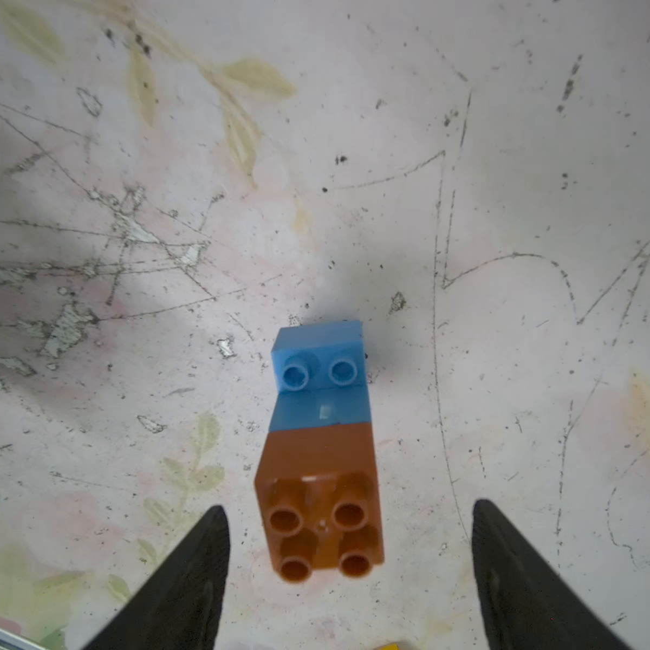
1. What distance along the pointing axis separates the jaws from the brown brick near (317, 461), in mm? Answer in JSON.
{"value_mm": 8}
2. The brown brick near (317, 461), left or right of the fingertips, and how much, in mm? Answer in JSON. Use signs: + is right.
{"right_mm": -8}
3. Up or down, in the image from the gripper's camera, to point the fingers at the brown brick near (317, 461)? Answer in JSON.
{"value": "up"}
